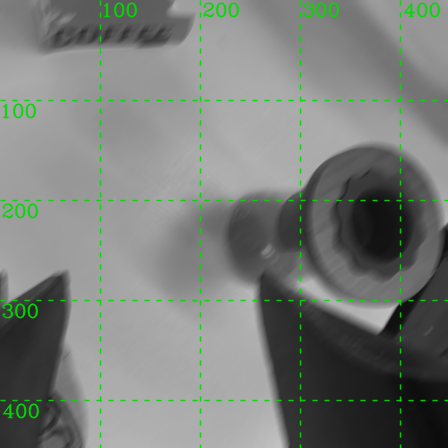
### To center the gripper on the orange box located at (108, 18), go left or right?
For the orange box located at (108, 18), it's left.

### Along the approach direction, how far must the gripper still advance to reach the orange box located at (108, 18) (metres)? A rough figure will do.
Approximately 0.24m.

